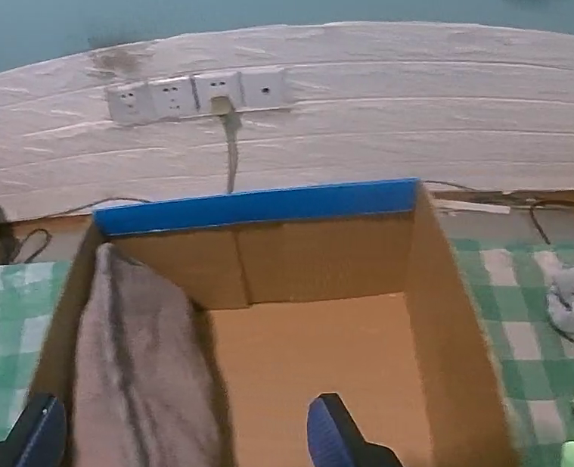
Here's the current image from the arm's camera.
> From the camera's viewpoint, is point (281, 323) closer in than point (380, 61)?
yes
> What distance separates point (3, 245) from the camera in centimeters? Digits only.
95.7
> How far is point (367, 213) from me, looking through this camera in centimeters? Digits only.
30.3
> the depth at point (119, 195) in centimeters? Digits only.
95.5
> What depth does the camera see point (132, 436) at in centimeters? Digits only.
22.0
